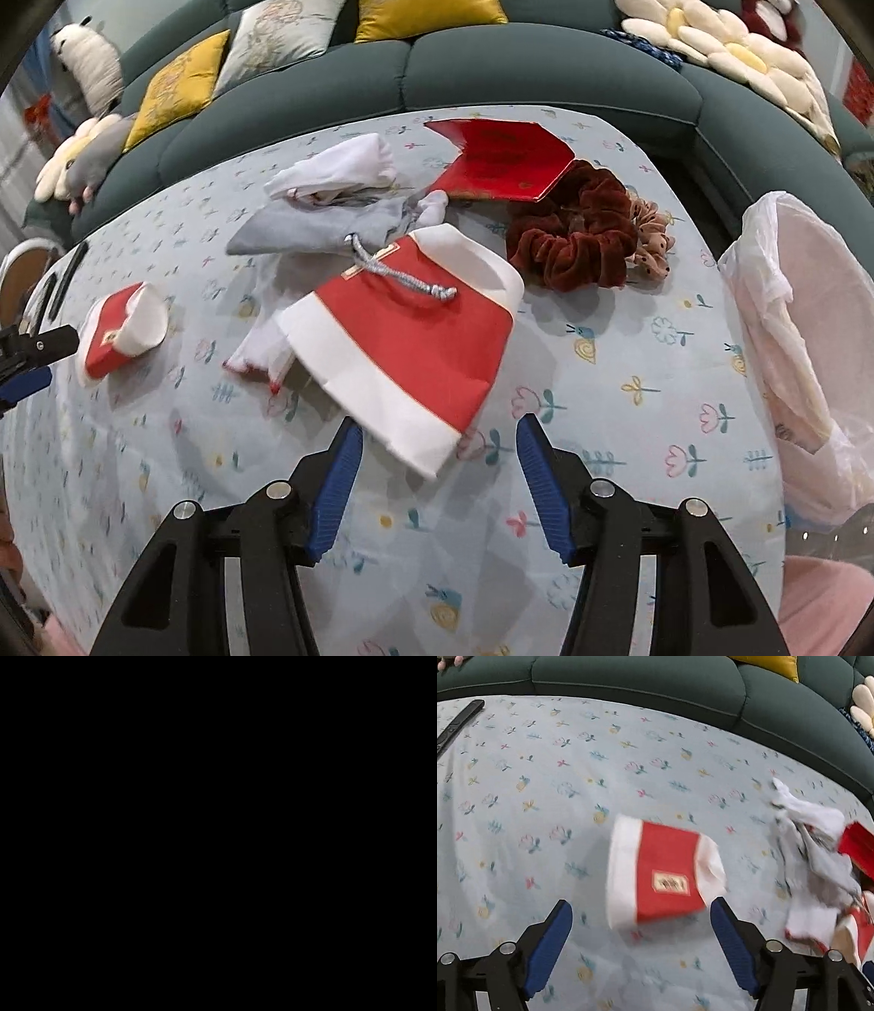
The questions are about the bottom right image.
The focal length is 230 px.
Q1. the small red-and-white paper bag at pixel (662, 881) further from lens than the dark green sofa at pixel (639, 671)
Reply YES or NO.
A1. NO

Q2. the spot at pixel (557, 893) further from lens than the spot at pixel (816, 965)
Reply YES or NO.
A2. YES

Q3. the spot at pixel (578, 661) further from lens than the spot at pixel (521, 898)
Reply YES or NO.
A3. YES

Q4. From this vantage point, how far off is the spot at pixel (664, 886)? I need it in cm. Round it. Digits only.
A4. 16

Q5. Can you tell how far the spot at pixel (651, 908) is from the camera? I need it in cm. Round it. Digits only.
A5. 15

Q6. Can you tell how far the spot at pixel (618, 915) is from the camera? I need it in cm. Round it. Digits only.
A6. 14

